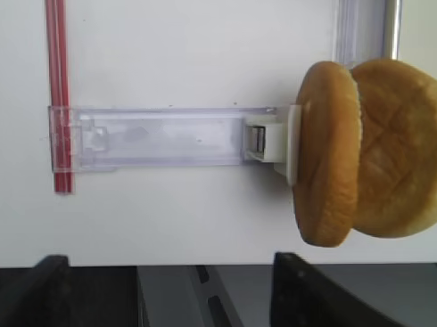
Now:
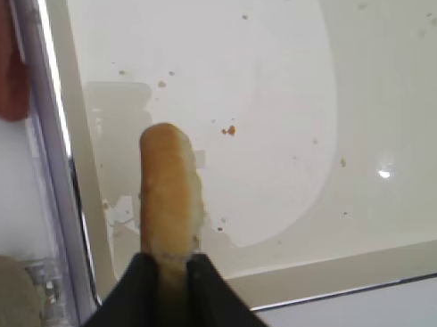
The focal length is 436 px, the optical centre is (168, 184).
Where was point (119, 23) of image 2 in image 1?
out of view
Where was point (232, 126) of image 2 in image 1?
out of view
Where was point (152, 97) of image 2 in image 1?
out of view
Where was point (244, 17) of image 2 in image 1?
out of view
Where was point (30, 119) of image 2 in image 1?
out of view
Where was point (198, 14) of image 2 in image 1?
out of view
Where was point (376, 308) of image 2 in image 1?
out of view
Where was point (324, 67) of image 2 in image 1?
out of view
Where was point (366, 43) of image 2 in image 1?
out of view
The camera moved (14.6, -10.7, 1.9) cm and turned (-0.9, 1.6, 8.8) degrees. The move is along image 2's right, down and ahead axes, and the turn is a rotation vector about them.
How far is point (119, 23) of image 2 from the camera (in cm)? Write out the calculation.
Same point in image 1: out of view, so can't triangulate
Depth ~ 22.5 cm
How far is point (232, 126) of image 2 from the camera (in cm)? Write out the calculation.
Same point in image 1: out of view, so can't triangulate
Depth ~ 24.2 cm
